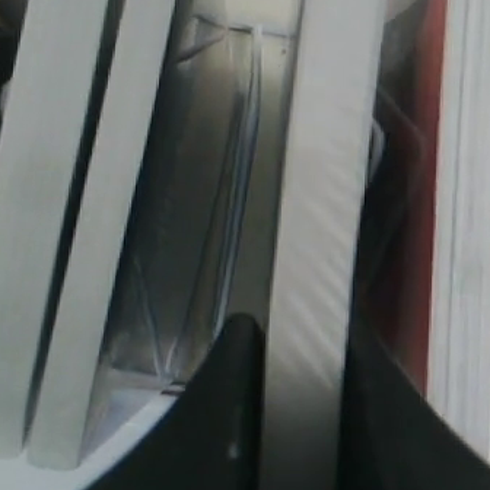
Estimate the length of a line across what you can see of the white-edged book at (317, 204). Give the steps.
Actual span ≈ 1.1 cm
Edge pixels: (280, 201), (360, 208)
Apparent span = √((360 − 280)² + (208 − 201)²) = 80 px
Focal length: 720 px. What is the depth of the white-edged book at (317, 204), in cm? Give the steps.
Distance from the camera = focal length × actual span / apparent span = 720 × 1.1 / 80 = 9.9 cm
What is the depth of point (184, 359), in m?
0.335
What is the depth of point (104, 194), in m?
0.164
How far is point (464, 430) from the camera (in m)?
0.163
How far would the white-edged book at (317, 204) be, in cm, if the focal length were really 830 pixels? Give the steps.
Distance from the camera = focal length × actual span / apparent span = 830 × 1.1 / 80 = 11.4 cm
